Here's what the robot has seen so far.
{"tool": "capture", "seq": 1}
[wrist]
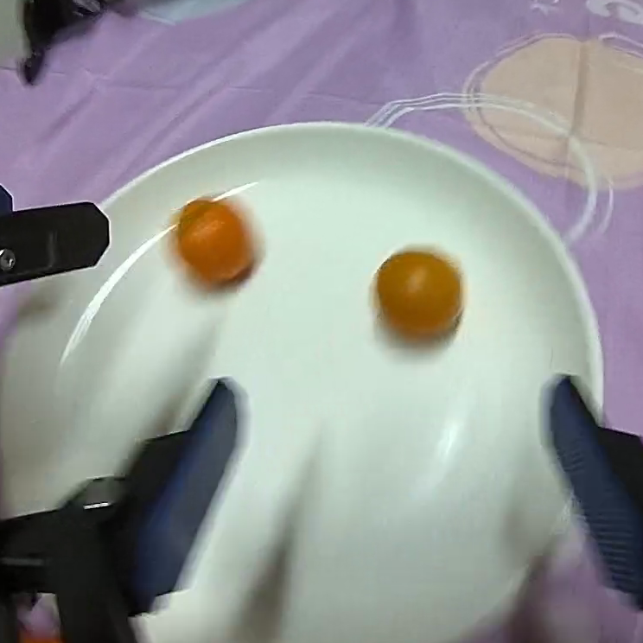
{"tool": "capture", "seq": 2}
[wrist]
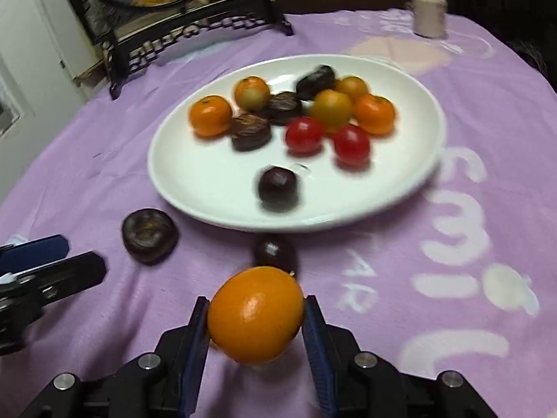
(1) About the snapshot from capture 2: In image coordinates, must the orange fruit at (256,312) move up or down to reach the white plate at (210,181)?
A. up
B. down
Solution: A. up
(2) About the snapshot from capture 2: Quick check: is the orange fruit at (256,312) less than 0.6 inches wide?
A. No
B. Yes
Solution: A. No
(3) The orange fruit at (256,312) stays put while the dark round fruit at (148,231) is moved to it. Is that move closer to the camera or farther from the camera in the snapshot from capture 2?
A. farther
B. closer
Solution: B. closer
